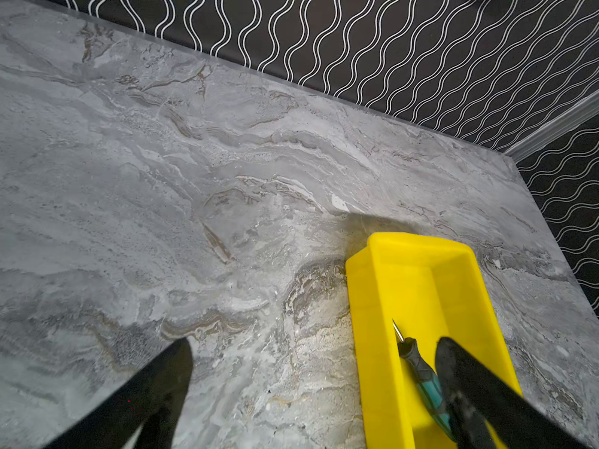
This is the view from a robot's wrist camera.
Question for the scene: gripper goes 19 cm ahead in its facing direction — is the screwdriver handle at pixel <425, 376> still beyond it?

nope

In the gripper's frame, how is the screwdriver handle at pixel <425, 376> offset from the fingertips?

right by 12.9 cm, down by 20.4 cm and forward by 11.8 cm

